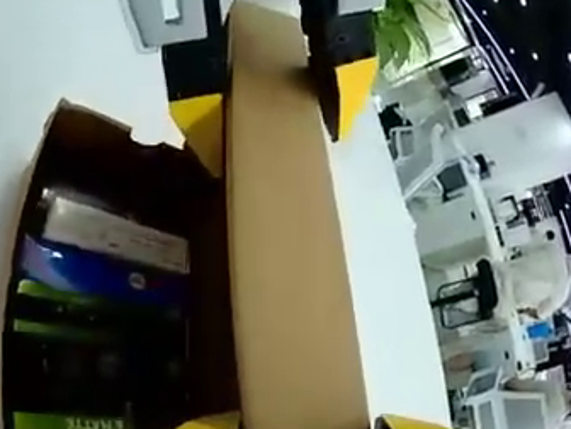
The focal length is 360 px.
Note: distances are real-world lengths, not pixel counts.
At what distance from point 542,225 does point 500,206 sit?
813mm

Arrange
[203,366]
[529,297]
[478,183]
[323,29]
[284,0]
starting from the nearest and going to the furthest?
[323,29] < [203,366] < [284,0] < [529,297] < [478,183]

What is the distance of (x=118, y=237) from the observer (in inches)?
9.37

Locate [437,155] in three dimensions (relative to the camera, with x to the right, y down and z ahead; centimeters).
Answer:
(43.9, -18.0, 97.0)

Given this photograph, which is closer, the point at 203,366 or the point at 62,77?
the point at 203,366

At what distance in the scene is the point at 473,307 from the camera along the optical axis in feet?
7.317

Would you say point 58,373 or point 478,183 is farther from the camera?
point 478,183

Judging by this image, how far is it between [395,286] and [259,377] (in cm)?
68.7

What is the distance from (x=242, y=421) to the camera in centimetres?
8.6

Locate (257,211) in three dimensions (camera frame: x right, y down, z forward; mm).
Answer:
(-9, -1, 116)

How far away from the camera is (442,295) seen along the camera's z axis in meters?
2.419

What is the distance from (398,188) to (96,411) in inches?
37.48

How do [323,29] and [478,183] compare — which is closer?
[323,29]

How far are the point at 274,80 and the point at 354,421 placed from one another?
13.9 cm

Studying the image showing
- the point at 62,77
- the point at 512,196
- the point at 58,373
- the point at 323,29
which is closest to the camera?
the point at 323,29

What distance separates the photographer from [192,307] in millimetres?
258

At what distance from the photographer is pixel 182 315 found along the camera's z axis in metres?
0.254

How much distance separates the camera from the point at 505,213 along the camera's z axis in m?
4.225

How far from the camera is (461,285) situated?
7.644 feet

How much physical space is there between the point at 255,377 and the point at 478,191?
10.861ft

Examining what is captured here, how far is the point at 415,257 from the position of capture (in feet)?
2.951

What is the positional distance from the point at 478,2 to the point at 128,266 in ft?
20.785

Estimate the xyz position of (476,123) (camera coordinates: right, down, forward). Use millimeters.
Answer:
(2685, -1366, 4475)
